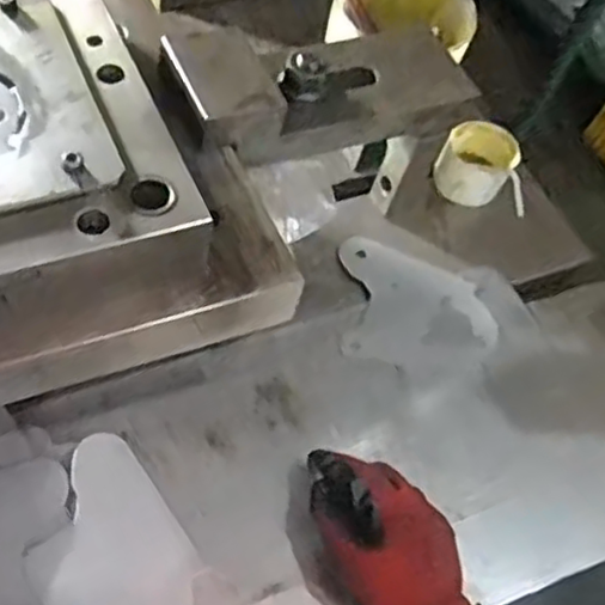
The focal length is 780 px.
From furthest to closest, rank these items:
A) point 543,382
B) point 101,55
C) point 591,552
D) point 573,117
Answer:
point 573,117 → point 543,382 → point 591,552 → point 101,55

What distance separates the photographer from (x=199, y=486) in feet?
1.929

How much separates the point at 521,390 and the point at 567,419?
0.044 metres

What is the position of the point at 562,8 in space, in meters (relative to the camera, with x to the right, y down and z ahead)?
(0.697, -0.803, 2.342)

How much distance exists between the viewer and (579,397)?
712mm

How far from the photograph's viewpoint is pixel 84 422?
1.918ft

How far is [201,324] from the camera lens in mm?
526

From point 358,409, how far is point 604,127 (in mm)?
1917

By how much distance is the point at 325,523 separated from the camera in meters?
0.556

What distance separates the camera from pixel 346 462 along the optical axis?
572 millimetres

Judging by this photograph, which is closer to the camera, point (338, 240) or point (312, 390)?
point (312, 390)

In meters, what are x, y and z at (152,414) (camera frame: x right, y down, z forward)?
(-0.120, 0.090, 0.608)

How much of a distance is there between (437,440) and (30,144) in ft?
1.290

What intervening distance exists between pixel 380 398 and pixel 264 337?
0.109 metres

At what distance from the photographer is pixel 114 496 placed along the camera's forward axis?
1.768ft

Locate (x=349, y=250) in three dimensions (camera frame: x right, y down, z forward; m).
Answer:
(0.041, -0.047, 0.741)

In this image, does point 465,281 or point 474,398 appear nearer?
point 474,398

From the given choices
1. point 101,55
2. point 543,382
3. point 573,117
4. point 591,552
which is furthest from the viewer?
point 573,117

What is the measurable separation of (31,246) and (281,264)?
0.172m

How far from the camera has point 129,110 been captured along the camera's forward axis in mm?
514

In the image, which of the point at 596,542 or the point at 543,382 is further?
the point at 543,382

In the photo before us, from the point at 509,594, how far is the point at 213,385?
27.0 centimetres

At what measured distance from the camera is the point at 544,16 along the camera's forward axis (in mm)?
2394
